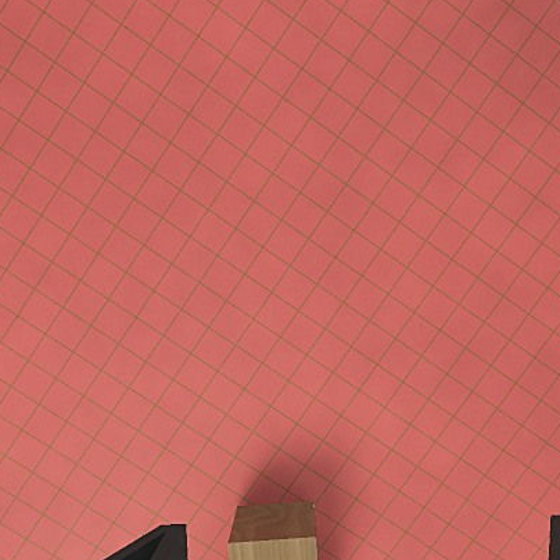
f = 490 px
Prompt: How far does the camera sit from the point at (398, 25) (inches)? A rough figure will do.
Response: 7 inches

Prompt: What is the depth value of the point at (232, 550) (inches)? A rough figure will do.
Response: 6 inches

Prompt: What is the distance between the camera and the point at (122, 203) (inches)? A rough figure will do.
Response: 7 inches

